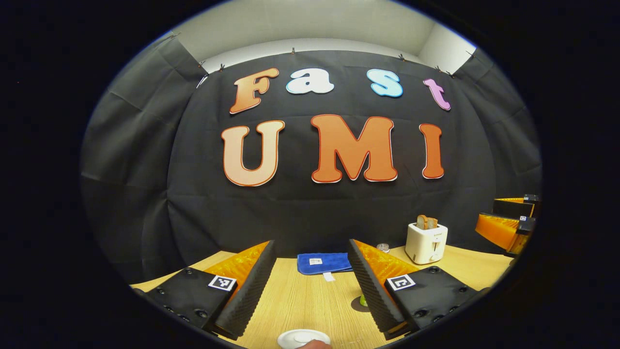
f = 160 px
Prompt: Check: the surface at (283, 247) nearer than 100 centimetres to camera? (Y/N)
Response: Y

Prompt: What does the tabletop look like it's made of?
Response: It looks like it's made of light wood.

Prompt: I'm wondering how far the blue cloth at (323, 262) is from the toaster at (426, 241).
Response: 41.5 centimetres

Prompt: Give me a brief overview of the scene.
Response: A pair of black and orange gripper fingers reaches over a light table that holds a toaster with bread in it, a folded cloth and a small white dish. Behind the table hangs a black curtain with large colourful letters spelling "Fast UMI". The view is round, with dark edges from a wide-angle lens.

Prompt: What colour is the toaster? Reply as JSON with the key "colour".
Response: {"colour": "white"}

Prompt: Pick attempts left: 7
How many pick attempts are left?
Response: There are 7 pick attempts left.

